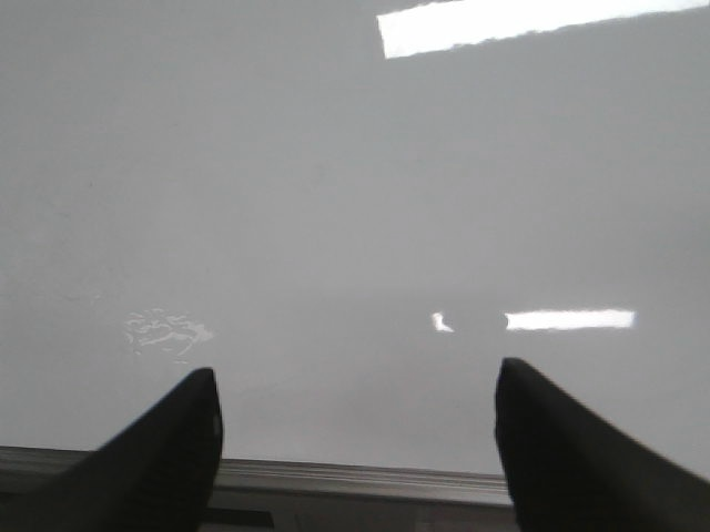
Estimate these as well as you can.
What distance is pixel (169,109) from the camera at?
~41.3 centimetres

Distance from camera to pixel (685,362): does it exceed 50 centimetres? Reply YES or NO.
NO

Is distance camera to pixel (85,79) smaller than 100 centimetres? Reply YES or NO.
YES

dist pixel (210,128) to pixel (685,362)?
~35.0 centimetres

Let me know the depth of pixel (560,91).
~34.7 centimetres

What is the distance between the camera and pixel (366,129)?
~37.6 centimetres

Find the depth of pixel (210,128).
~40.4 centimetres

